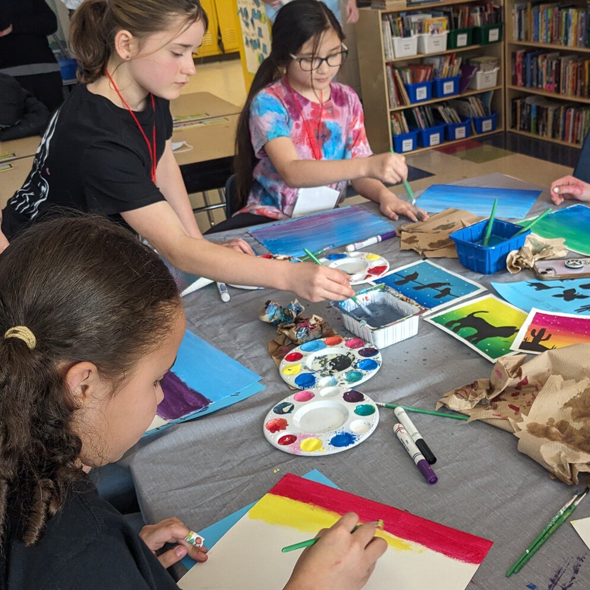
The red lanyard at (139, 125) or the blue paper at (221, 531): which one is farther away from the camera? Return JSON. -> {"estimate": "red lanyard"}
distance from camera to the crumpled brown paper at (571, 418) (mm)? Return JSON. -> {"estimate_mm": 1204}
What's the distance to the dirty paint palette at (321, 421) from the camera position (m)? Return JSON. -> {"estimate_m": 1.282}
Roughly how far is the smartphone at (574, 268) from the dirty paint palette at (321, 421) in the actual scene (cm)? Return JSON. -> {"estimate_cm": 58.4}
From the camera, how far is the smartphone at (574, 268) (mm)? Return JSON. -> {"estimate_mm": 1603}
